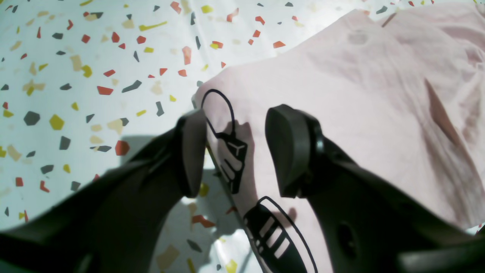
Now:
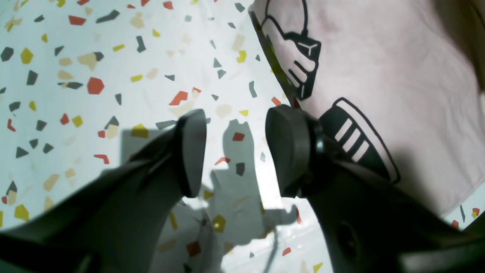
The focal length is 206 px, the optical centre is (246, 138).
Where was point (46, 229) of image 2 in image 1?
on the gripper
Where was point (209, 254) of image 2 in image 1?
out of view
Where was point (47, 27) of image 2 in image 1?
[78, 96]
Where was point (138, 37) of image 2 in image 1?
[157, 102]
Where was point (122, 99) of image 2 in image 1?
hidden
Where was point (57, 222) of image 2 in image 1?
on the gripper
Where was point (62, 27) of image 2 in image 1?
[91, 96]
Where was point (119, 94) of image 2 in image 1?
hidden
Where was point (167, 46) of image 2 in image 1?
[182, 109]
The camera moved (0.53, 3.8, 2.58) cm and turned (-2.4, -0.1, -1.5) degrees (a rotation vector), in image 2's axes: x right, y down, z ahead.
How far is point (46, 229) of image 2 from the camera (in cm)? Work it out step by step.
Same point in image 1: it moves with the camera, so can't triangulate
Estimated depth ≈ 4.4 cm
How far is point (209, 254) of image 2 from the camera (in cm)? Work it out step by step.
Same point in image 1: out of view, so can't triangulate
Estimated depth ≈ 14.5 cm
